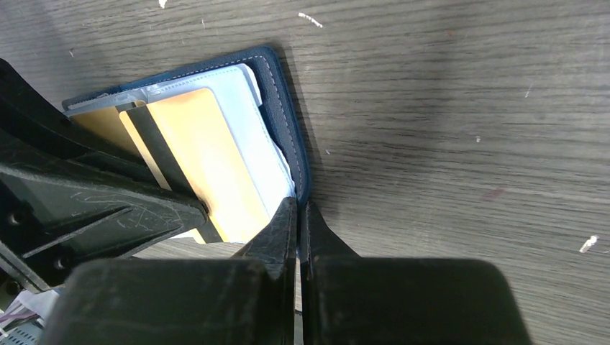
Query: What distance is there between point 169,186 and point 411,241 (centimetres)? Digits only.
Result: 12.8
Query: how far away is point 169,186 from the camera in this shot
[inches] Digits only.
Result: 6.6
